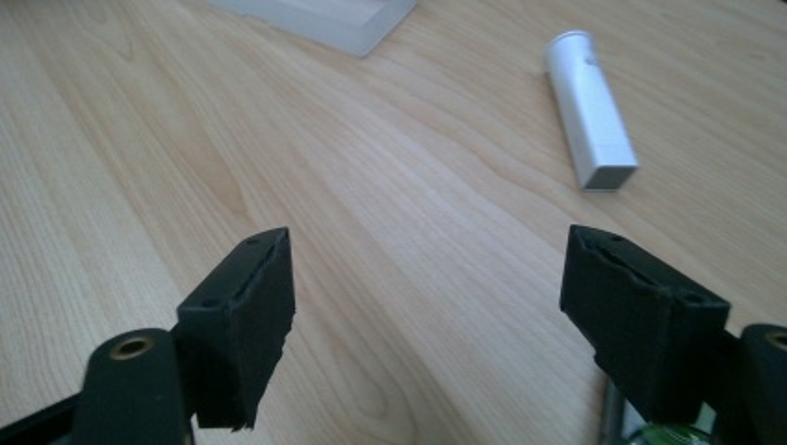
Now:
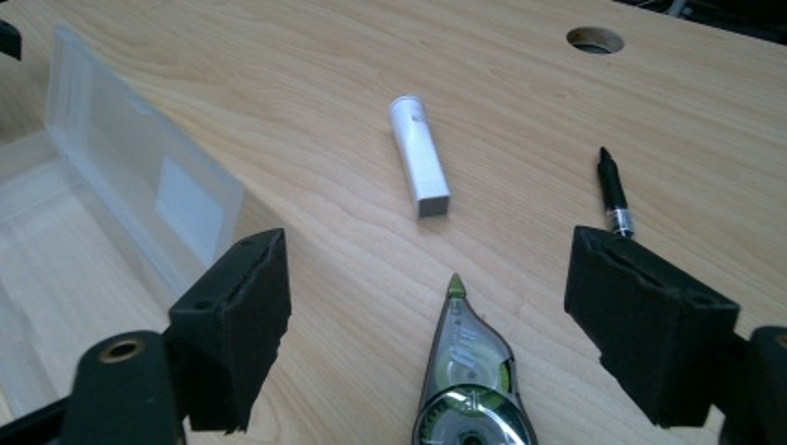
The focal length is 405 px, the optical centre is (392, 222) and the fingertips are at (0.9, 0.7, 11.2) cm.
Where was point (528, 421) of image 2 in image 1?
out of view
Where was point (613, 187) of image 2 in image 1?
out of view
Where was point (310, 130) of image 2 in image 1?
[440, 60]
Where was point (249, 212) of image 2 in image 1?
[369, 150]
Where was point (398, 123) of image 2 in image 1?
[562, 64]
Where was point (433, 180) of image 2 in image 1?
[613, 144]
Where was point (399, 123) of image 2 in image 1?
[565, 65]
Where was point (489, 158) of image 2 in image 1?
[666, 126]
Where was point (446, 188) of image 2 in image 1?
[632, 156]
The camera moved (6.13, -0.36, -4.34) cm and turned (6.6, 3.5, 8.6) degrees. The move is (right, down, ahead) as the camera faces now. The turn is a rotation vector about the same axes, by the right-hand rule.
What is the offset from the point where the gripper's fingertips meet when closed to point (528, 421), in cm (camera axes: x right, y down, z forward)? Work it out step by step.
Same point in image 1: out of view, so can't triangulate
Depth ≈ 16.2 cm
Right of the camera ≈ 5.5 cm
Down from the camera ≈ 8.1 cm
From the fingertips = (right, down, depth) - fingertips = (5.5, 8.1, 16.2) - (0.9, 0.7, 11.2) = (4.6, 7.4, 5.0) cm
If I closed now, would that point be between the fingertips? no
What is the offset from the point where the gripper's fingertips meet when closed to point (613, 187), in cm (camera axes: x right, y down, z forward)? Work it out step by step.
Same point in image 1: out of view, so can't triangulate
Depth ≈ 24.2 cm
Right of the camera = (x - centre x) · depth / focal length = (613 - 392) · 24.2 / 405 = 13.2 cm
Down from the camera = (y - centre y) · depth / focal length = (187 - 222) · 24.2 / 405 = -2.1 cm
From the fingertips = (right, down, depth) - fingertips = (13.2, -2.1, 24.2) - (0.9, 0.7, 11.2) = (12.3, -2.8, 13.0) cm
If I closed now, would that point be between the fingertips? no
